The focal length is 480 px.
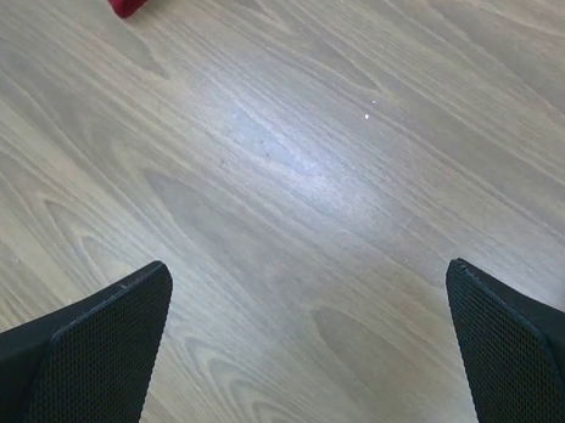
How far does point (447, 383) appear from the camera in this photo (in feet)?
0.887

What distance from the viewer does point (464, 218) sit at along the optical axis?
28.3 centimetres

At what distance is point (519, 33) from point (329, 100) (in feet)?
0.425

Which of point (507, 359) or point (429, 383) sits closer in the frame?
point (507, 359)

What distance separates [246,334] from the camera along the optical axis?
0.310 m

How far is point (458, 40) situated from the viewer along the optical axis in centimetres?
30.3

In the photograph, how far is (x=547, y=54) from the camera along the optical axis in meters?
0.285

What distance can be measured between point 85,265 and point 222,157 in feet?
0.411

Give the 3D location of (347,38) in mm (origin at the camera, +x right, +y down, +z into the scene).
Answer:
(45, -120, 326)

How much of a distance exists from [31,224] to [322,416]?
0.836ft

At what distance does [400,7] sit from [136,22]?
20.1 cm

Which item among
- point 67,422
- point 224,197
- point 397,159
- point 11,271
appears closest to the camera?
point 67,422

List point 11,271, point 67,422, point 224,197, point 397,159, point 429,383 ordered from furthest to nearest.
point 11,271
point 224,197
point 397,159
point 429,383
point 67,422

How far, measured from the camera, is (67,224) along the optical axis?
36.3 centimetres

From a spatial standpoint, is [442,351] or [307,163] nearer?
[442,351]

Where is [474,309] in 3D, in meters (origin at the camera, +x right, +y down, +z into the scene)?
(0.050, 0.026, 0.121)

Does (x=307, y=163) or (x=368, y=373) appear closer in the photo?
(x=368, y=373)

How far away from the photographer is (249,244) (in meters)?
0.320

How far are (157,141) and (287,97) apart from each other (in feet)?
0.330

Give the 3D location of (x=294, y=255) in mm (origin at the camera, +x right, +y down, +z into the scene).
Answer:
(8, 29, 310)

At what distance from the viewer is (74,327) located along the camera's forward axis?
0.322 ft

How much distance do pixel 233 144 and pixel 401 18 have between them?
0.470 ft

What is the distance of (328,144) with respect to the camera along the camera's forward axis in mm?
316
